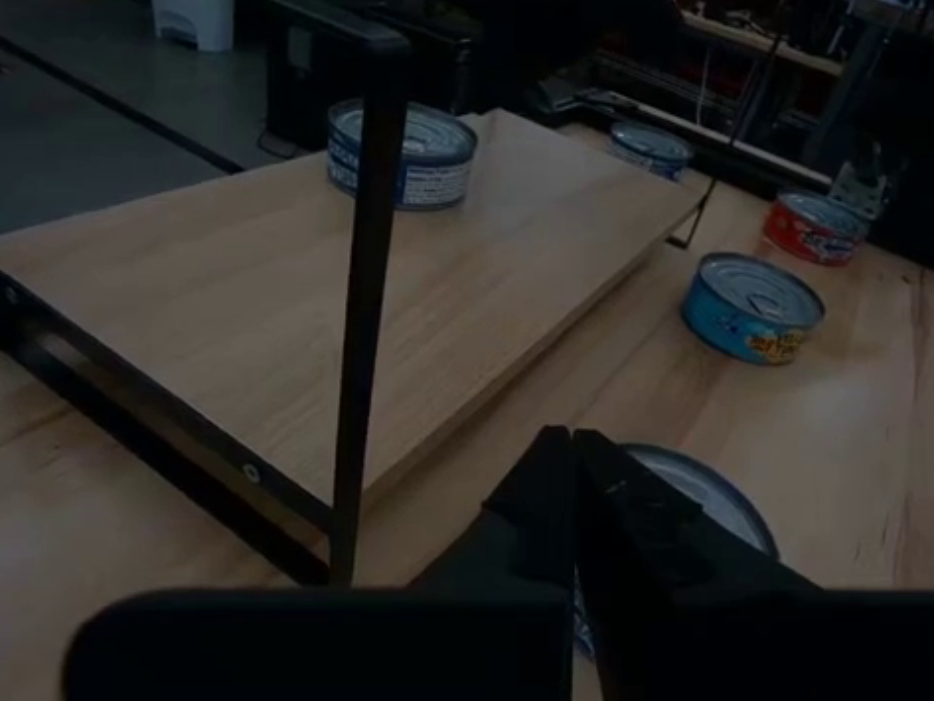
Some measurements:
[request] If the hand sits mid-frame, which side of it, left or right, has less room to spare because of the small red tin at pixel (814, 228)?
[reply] right
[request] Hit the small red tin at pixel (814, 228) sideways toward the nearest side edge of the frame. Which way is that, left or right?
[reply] right
